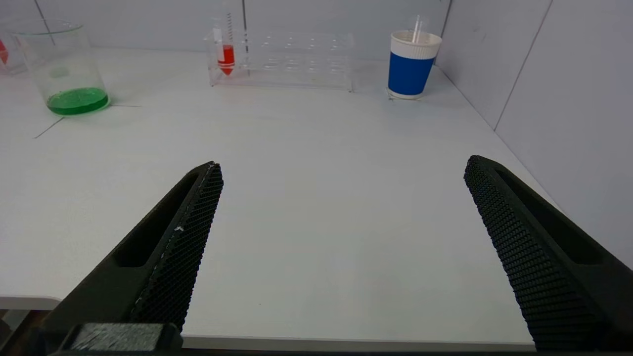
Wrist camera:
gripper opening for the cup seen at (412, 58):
0.06 metres
